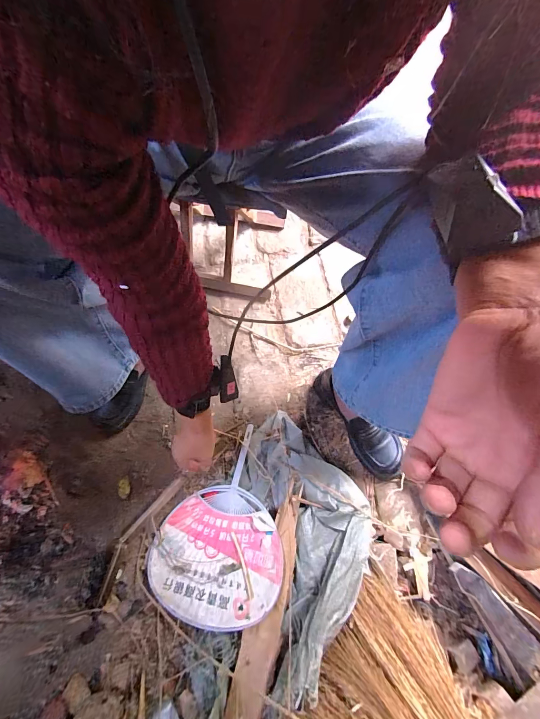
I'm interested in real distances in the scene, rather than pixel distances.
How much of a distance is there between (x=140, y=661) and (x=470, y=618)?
0.565 meters

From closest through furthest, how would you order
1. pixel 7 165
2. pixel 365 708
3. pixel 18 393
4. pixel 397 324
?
pixel 7 165 < pixel 397 324 < pixel 365 708 < pixel 18 393

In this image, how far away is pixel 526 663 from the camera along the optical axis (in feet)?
1.651

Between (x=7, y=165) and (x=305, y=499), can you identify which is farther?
(x=305, y=499)

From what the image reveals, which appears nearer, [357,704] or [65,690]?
[357,704]

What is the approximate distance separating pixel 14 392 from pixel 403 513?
0.834m

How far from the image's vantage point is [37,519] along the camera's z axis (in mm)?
596

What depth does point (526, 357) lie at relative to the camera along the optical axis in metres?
0.148

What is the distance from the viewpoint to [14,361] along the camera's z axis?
40.7 cm

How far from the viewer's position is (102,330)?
551mm

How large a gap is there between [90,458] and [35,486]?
0.335ft

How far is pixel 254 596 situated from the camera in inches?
20.24

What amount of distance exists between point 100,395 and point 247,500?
1.034 feet

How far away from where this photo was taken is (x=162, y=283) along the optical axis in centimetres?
28.6

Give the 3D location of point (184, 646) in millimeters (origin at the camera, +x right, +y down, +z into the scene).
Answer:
(-140, 470, 532)

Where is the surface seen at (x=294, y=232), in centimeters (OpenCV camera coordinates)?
(6.4, -33.8, 86.1)

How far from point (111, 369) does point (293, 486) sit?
0.378 m

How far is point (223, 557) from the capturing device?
1.803ft

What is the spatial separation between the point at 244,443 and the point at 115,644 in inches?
14.85

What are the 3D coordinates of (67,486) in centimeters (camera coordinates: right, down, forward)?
(-38.4, 24.2, 61.8)

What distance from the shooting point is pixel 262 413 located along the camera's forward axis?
68.6cm

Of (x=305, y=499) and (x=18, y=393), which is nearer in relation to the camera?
(x=305, y=499)

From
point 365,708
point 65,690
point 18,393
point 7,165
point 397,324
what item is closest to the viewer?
point 7,165
